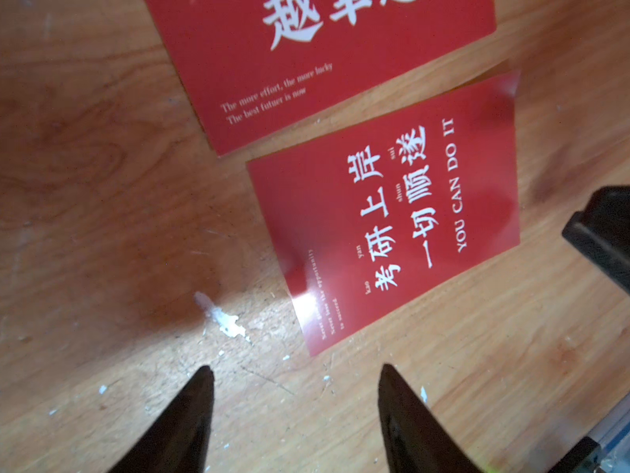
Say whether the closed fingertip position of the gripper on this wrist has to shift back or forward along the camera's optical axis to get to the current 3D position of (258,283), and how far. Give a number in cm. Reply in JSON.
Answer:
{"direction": "forward", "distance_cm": 2.0}

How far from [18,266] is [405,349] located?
18.0 centimetres

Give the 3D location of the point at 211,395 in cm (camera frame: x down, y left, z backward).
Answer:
(5.3, 3.7, -9.2)

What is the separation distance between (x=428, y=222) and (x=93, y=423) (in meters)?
0.174

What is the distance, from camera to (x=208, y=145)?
0.096 meters

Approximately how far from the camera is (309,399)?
142mm

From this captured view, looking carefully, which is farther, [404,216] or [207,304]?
[404,216]

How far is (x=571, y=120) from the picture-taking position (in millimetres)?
179

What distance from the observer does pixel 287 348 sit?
0.423 feet

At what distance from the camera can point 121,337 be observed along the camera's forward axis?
0.316 ft

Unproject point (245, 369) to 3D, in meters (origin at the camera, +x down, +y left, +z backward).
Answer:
(0.058, 0.033, -0.122)

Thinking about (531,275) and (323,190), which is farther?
(531,275)

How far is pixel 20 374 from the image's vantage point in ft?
0.279

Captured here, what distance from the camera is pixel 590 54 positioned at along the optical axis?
17.3cm

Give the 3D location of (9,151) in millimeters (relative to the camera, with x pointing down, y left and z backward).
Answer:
(-24, 93, -72)

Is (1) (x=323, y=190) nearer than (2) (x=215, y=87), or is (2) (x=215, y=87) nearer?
(2) (x=215, y=87)

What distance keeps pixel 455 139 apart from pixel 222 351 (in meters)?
0.150

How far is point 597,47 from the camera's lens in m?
0.174

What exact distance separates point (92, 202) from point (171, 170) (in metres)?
0.027

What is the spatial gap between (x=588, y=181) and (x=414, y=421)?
0.741 ft

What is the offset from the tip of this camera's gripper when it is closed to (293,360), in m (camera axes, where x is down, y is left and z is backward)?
(0.009, 0.003, -0.036)

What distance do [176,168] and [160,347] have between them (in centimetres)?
6.8

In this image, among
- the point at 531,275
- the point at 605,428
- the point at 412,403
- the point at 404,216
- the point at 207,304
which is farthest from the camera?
the point at 605,428

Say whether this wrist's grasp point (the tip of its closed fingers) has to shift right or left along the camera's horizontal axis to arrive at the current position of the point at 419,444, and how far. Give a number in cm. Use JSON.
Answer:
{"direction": "right", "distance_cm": 3.4}

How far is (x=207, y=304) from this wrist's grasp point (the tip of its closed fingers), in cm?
4.5

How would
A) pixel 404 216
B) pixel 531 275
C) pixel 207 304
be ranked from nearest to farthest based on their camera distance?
pixel 207 304, pixel 404 216, pixel 531 275

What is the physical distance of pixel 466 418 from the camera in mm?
206
